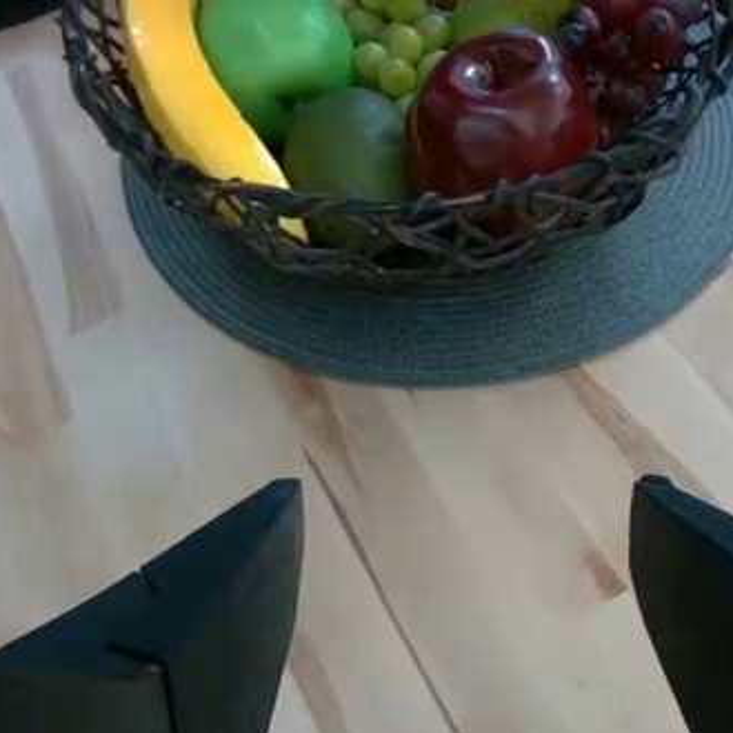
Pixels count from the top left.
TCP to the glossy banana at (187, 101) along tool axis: 25 centimeters
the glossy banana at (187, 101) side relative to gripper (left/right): left
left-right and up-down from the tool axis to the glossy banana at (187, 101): 11 centimeters left, 7 centimeters up
